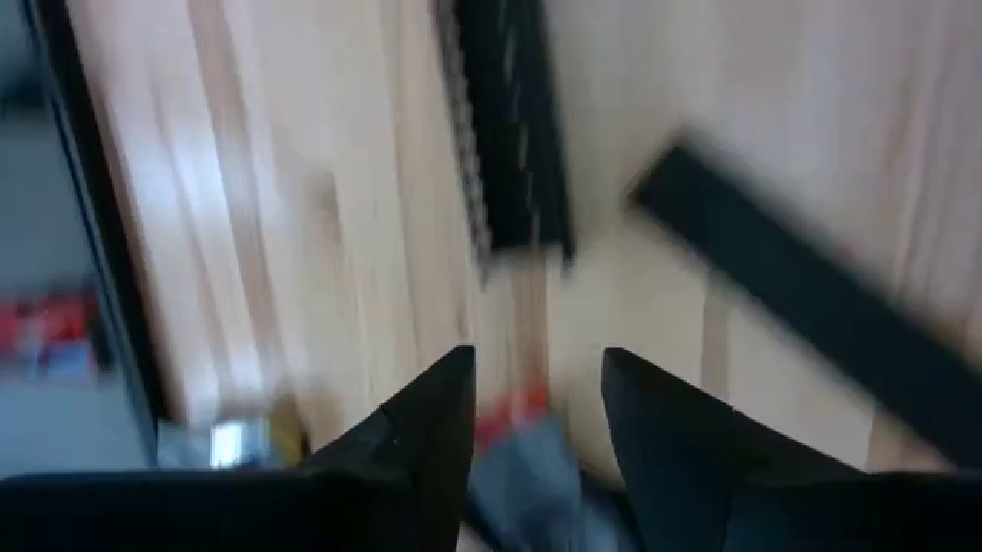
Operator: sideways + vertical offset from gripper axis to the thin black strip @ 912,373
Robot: 21.4cm right; 8.2cm down.
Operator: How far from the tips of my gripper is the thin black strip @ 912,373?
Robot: 26.7cm.
